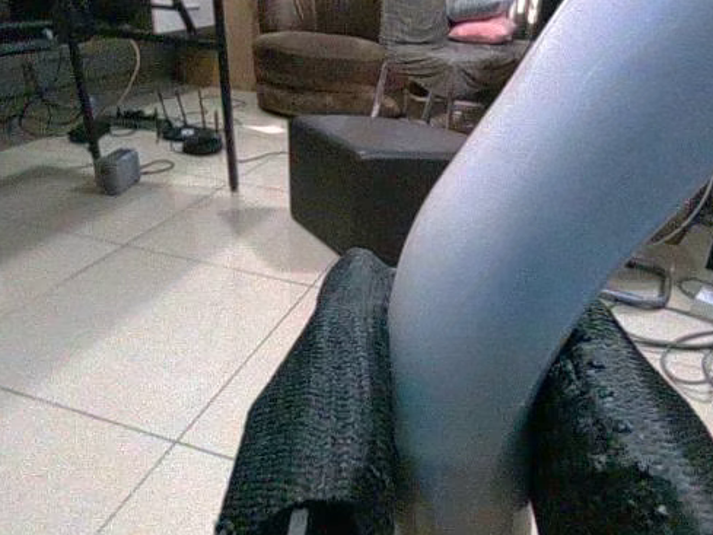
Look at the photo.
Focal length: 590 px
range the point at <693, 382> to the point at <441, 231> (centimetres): 116.4
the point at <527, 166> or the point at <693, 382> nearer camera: point at <527, 166>
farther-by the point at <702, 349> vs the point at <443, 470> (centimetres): 105.2
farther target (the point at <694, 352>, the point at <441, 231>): point at <694, 352>
